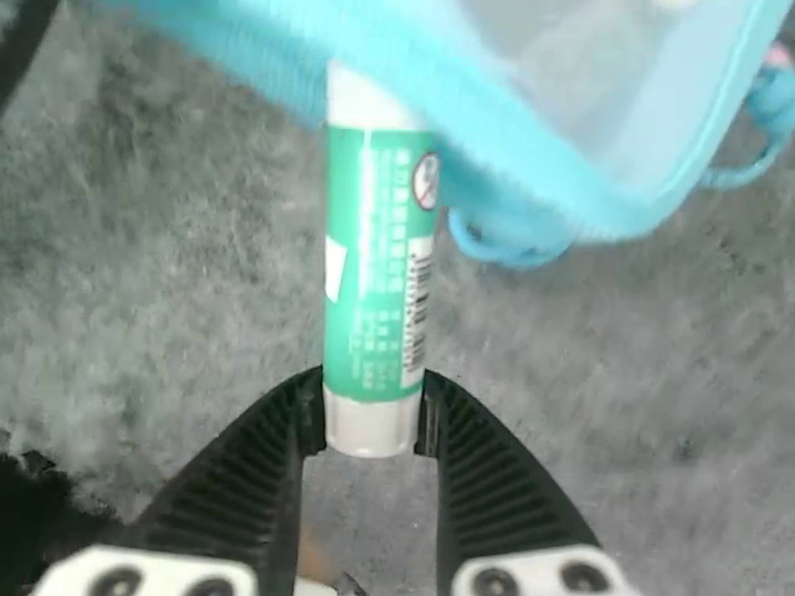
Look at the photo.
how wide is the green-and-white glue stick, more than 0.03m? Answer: No.
